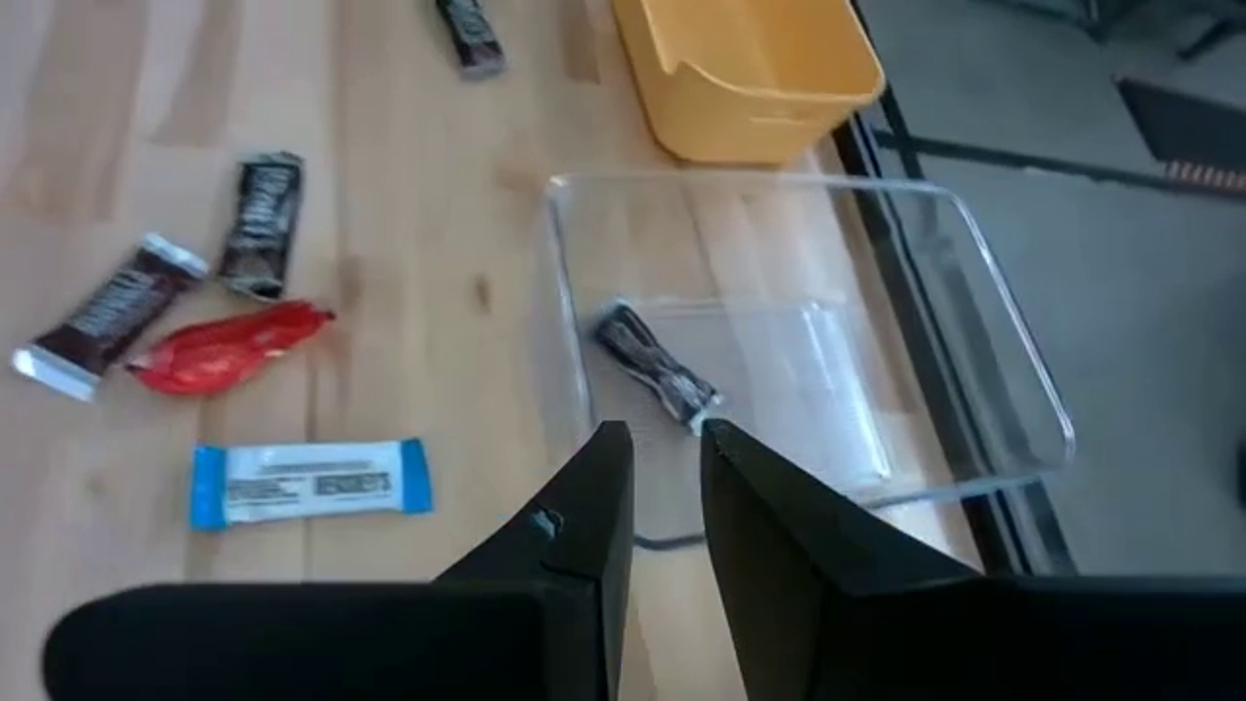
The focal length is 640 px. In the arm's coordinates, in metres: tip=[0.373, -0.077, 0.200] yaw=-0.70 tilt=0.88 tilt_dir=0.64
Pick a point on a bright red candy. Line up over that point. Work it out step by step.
Bright red candy: at (209, 357)
Spot straight below the gripper: (521, 597)
Gap right in the picture ≈ -0.145 m
Gap up in the picture ≈ 0.088 m
Picture right, in the arm's axes = (cos(yaw), sin(yaw)) = (cos(-0.70), sin(-0.70)) = (0.765, -0.644)
Picture up, in the arm's axes = (-sin(yaw), cos(yaw)) = (0.644, 0.765)
Move = gap right * picture right + gap up * picture up = -0.145 * (0.765, -0.644) + 0.088 * (0.644, 0.765) = (-0.054, 0.161) m
New position = tip + move = (0.373, -0.077) + (-0.054, 0.161) = (0.319, 0.084) m
Distance to move = sqrt((-0.054)^2 + 0.161^2) = 0.170 m
Lined up before moving (within 0.02 m)? 0.170 >= 0.02, so no
